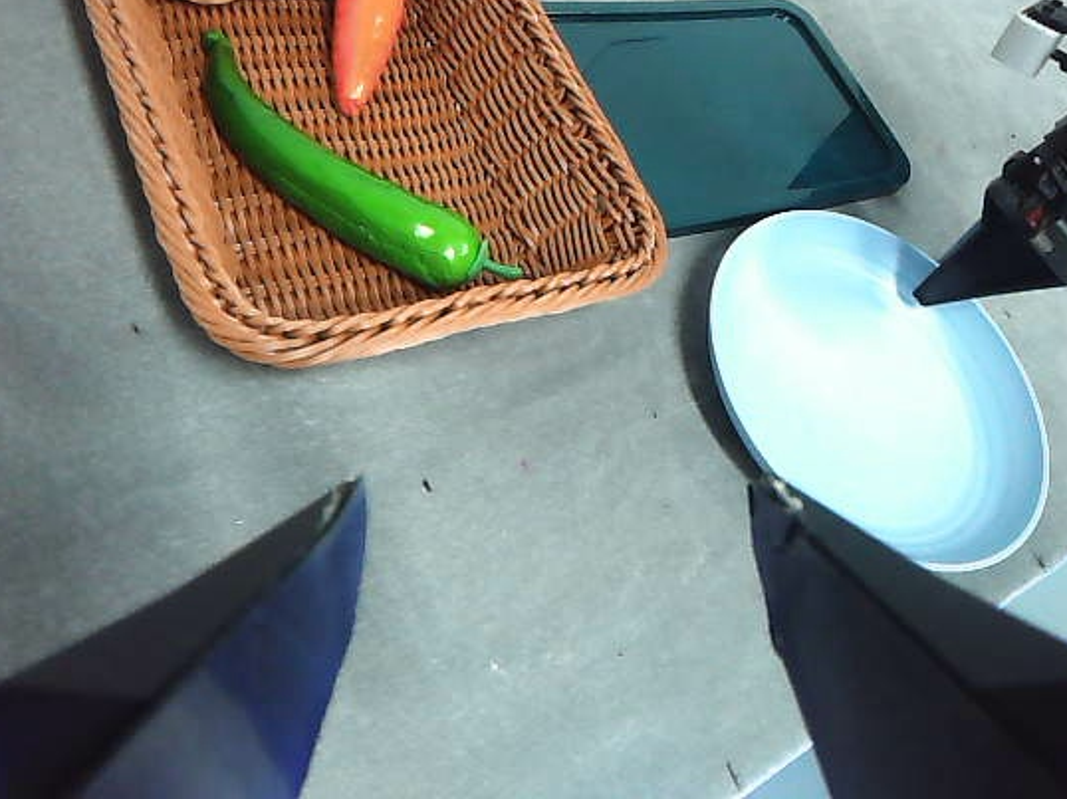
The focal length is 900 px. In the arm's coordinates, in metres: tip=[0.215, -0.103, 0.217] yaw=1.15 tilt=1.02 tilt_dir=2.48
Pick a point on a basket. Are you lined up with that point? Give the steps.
Basket: at (566, 276)
Where the gripper would land if lowered straight down: (337, 761)
Gap right in the picture ~ 0.052 m
Gap up in the picture ~ 0.157 m
Picture right, in the arm's axes = (cos(yaw), sin(yaw)) = (cos(1.15), sin(1.15)) = (0.408, 0.913)
Picture up, in the arm's axes = (-sin(yaw), cos(yaw)) = (-0.913, 0.408)
Move = gap right * picture right + gap up * picture up = 0.052 * (0.408, 0.913) + 0.157 * (-0.913, 0.408) = (-0.122, 0.112) m
New position = tip + move = (0.215, -0.103) + (-0.122, 0.112) = (0.093, 0.009) m
Length of the move = sqrt((-0.122)**2 + 0.112**2) = 0.166 m
Lined up (within 0.02 m)? 0.166 >= 0.02, so no
